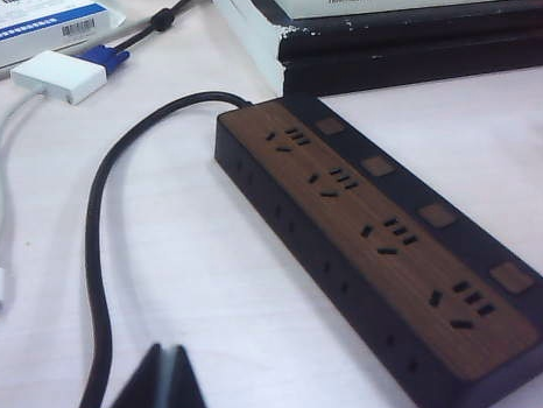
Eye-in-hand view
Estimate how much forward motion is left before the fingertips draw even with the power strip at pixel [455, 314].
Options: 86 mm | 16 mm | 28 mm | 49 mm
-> 86 mm
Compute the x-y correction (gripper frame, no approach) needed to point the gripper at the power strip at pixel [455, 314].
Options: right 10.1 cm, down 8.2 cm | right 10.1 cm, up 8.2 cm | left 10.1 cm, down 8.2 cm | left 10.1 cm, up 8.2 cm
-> right 10.1 cm, down 8.2 cm
